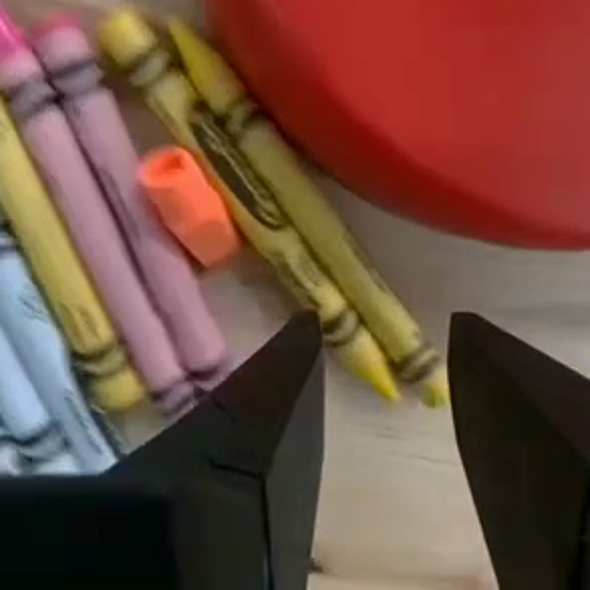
How wide is the orange stub, so I know how far to open the claw? -> roughly 12 mm
Measure longest side of the orange stub. -> roughly 24 mm
What's the z-distance of the yellow crayon located at (11,174) from the camera? -> roughly 116 mm
How far is it from the yellow crayon located at (11,174) over to the orange stub located at (186,200)? -> roughly 31 mm
Along the viewing direction, how far away is the orange stub? -> roughly 118 mm
